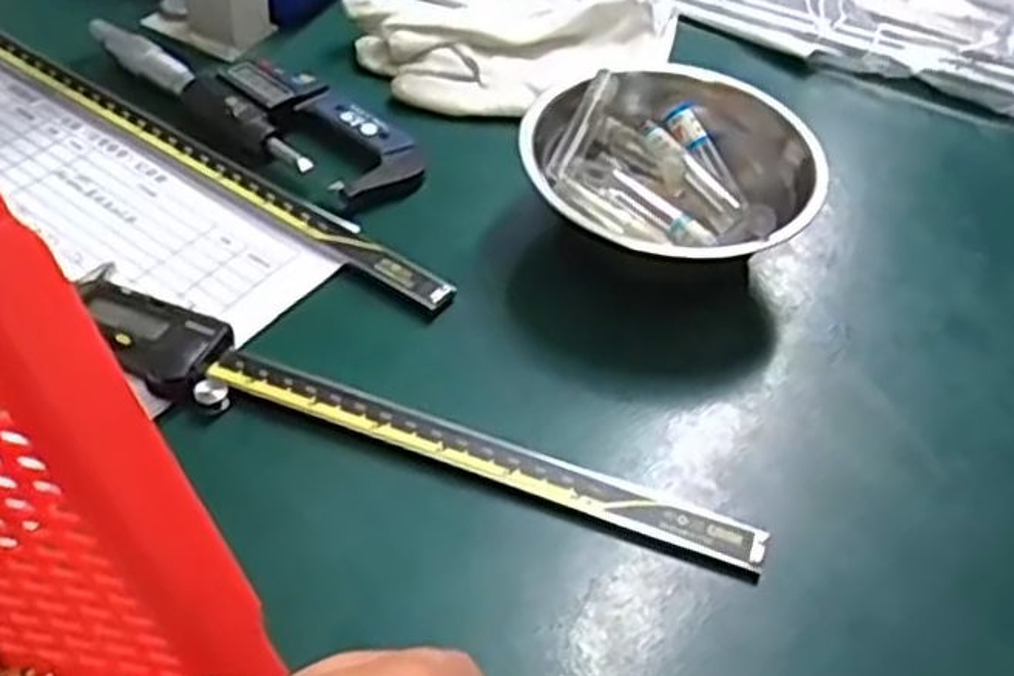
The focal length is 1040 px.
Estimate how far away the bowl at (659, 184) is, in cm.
46.2
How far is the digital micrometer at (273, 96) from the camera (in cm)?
49.9
